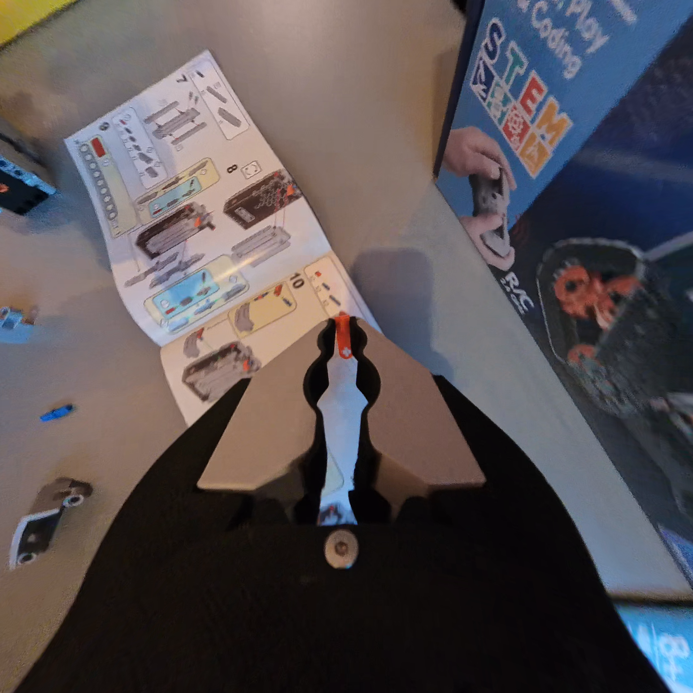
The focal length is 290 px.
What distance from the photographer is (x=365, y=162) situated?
0.626 feet

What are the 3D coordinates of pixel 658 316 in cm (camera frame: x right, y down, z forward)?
(9.7, -0.9, 9.0)

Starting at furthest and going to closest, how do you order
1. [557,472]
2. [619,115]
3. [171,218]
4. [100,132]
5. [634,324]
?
1. [100,132]
2. [171,218]
3. [557,472]
4. [634,324]
5. [619,115]

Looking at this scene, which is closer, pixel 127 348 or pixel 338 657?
pixel 338 657

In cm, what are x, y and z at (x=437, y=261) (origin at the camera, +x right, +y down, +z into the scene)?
(5.6, -5.2, 17.8)

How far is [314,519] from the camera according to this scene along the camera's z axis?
6.39 inches

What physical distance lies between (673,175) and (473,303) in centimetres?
10.4

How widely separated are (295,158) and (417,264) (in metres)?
0.111

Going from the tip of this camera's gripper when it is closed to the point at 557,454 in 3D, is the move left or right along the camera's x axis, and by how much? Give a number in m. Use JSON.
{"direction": "right", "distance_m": 0.116}

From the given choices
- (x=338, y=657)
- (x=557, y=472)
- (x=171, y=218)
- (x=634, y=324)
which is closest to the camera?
(x=338, y=657)

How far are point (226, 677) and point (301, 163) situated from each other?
9.01 inches

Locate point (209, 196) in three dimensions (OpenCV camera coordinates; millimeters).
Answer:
(-87, -95, 184)

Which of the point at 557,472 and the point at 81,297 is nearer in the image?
the point at 557,472

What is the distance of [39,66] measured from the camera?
22.6 cm

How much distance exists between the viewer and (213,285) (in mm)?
176

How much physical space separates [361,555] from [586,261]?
0.122 meters

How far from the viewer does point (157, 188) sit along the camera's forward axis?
0.196m

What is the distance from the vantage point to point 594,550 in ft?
0.491

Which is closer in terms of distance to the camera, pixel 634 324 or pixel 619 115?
pixel 619 115

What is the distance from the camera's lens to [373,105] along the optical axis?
0.642ft

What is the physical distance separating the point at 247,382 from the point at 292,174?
0.533 ft

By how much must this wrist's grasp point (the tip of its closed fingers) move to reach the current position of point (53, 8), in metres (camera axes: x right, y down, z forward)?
(-0.226, -0.250, 0.073)

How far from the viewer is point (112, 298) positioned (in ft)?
0.638

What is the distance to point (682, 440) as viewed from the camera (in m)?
0.104

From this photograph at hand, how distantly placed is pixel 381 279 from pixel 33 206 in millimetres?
254

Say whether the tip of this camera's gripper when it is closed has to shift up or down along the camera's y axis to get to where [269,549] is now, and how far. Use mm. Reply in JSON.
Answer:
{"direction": "down", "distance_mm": 48}

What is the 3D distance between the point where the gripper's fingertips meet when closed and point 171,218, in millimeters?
133
